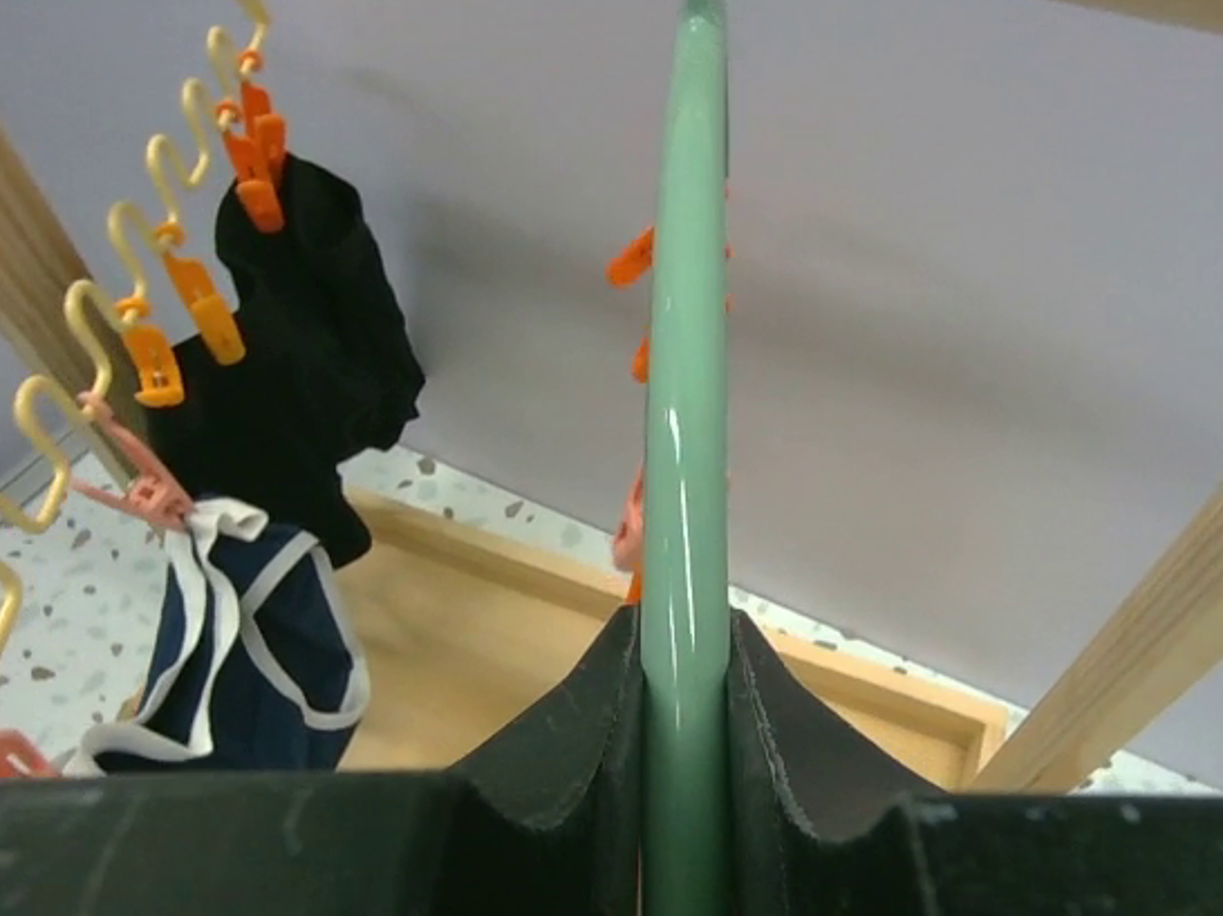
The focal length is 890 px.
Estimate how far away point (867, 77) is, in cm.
38.6
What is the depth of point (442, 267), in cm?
60.4
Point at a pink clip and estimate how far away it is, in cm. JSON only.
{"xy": [155, 496], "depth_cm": 35.8}
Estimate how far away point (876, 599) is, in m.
0.66
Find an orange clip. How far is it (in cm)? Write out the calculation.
Position in the image: (191, 278)
Edges: (162, 225), (236, 360)
Size in the image = √((236 − 162)² + (360 − 225)²) = 154 px
Physical size ≈ 7.2 cm
Depth = focal length × physical size ÷ size in the image = 890 × 7.2 ÷ 154 = 41.6 cm
